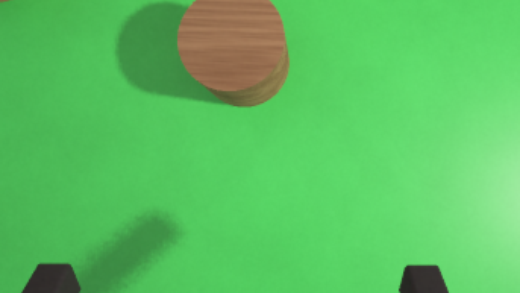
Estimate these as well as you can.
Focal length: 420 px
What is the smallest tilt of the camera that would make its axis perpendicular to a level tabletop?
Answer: 8 degrees
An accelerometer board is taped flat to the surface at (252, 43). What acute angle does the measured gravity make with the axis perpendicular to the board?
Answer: 0 degrees
